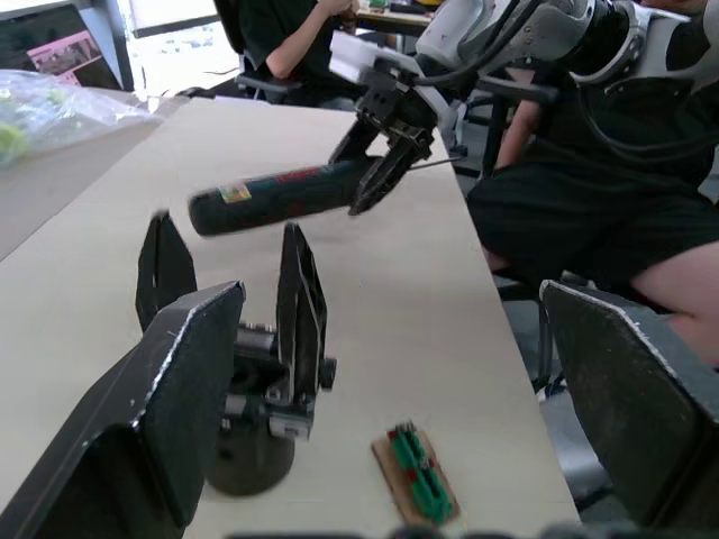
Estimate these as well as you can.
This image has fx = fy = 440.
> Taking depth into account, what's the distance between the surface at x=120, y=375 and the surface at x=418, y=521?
18.9 cm
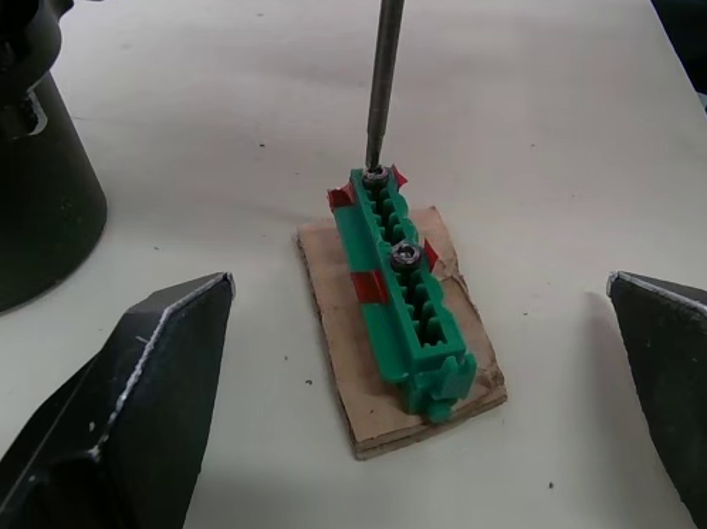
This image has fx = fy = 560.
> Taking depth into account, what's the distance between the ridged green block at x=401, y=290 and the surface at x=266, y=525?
4.0 cm
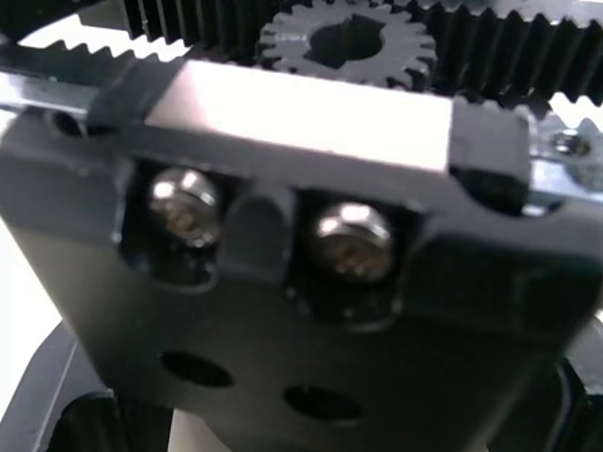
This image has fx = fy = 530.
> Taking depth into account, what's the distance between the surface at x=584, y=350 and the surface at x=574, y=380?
0.5 cm
